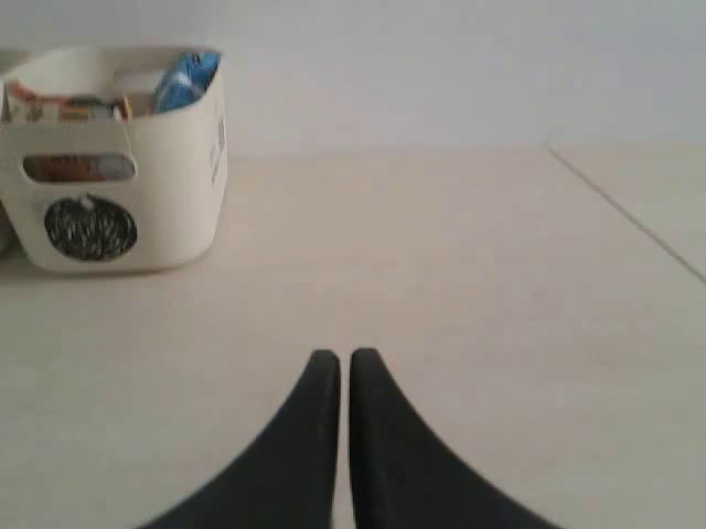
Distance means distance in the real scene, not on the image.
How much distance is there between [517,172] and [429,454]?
0.607m

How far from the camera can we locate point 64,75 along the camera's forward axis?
56.2 centimetres

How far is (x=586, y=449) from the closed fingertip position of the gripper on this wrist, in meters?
0.254

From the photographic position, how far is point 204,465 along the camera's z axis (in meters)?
0.307

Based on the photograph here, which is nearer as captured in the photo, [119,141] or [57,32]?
[119,141]

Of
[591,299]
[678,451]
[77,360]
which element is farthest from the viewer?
[591,299]

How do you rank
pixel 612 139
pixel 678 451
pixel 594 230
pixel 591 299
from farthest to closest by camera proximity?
1. pixel 612 139
2. pixel 594 230
3. pixel 591 299
4. pixel 678 451

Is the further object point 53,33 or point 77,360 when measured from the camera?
point 53,33

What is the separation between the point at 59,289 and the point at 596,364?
41.5 cm

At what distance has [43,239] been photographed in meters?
0.436

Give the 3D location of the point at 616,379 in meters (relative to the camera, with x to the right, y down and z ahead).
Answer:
(0.175, 0.092, 0.362)

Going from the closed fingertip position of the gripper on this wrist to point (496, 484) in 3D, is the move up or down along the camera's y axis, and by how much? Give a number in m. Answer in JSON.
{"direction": "down", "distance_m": 0.100}

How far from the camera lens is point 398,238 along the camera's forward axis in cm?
51.5

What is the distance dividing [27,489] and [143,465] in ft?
0.198

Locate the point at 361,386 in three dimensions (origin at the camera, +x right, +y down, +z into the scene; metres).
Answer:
(0.002, 0.026, 0.097)

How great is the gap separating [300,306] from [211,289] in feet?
0.258

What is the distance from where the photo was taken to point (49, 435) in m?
0.325

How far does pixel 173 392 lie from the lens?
0.353 m

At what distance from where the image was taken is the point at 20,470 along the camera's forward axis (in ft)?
0.999

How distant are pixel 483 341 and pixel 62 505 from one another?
0.908ft

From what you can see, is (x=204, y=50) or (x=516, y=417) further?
(x=204, y=50)

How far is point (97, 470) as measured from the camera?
305 mm

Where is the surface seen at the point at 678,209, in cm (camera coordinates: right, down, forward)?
(33.7, -3.2, 56.5)

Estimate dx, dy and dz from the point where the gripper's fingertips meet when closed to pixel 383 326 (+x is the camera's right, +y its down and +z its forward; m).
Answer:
(0.025, 0.033, 0.287)

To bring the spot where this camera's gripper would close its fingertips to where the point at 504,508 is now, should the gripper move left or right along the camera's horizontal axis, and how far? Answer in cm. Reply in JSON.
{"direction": "right", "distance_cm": 1.8}

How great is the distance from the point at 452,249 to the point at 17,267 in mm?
382

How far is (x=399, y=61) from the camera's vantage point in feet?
2.062
